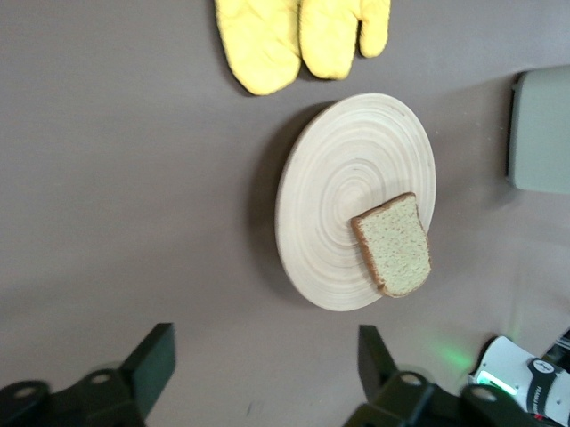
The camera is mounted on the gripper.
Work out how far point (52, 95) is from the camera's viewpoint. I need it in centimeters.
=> In this image, the depth of point (52, 95) is roughly 29.1 cm.
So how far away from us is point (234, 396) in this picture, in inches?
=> The distance between the lens and point (234, 396) is 18.2 in.
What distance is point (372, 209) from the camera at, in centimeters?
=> From the viewpoint of this photo, point (372, 209) is 51.0 cm away.
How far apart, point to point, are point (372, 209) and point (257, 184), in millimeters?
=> Point (257, 184) lies at a distance from point (372, 209) of about 187 mm.
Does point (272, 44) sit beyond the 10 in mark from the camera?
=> yes
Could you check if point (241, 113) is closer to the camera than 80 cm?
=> yes
